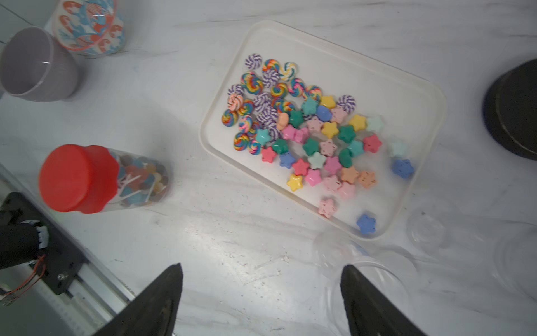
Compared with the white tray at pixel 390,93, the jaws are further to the left in the image.
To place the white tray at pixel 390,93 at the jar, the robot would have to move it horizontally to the left in the image.
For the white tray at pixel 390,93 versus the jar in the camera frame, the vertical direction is up.
